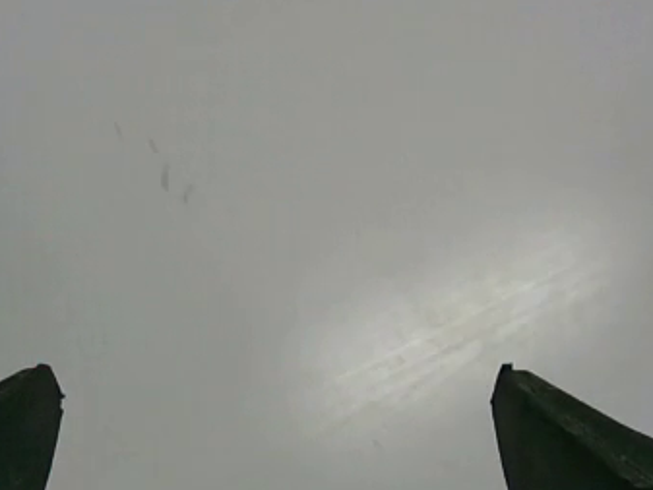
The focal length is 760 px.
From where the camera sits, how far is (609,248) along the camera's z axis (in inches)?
18.78

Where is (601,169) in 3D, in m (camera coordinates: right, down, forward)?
(0.176, -0.048, 0.492)

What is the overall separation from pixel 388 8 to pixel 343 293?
19.5cm

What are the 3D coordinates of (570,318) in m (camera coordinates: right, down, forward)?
(0.147, 0.045, 0.460)

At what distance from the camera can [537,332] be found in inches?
17.92

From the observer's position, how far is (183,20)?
48.8 cm

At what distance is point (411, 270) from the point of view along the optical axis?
18.00 inches

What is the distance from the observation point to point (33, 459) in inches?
5.26

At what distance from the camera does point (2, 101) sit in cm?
45.8

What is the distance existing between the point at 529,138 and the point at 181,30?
23.2 centimetres

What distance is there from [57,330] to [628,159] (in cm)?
36.9

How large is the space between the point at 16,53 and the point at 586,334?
387 millimetres

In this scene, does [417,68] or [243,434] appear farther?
[417,68]

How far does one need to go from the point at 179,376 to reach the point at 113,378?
36mm

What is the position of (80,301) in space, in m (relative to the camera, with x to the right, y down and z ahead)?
(-0.140, 0.032, 0.428)

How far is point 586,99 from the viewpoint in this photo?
506 mm

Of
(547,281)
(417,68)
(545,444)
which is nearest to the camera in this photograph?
(545,444)

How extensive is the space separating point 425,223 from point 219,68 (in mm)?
161

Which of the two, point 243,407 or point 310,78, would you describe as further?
point 310,78

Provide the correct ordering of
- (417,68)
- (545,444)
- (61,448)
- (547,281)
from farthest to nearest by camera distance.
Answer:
(417,68)
(547,281)
(61,448)
(545,444)

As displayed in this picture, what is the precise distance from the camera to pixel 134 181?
45.3 centimetres

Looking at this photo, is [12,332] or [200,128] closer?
[12,332]

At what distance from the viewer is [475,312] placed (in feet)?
1.491
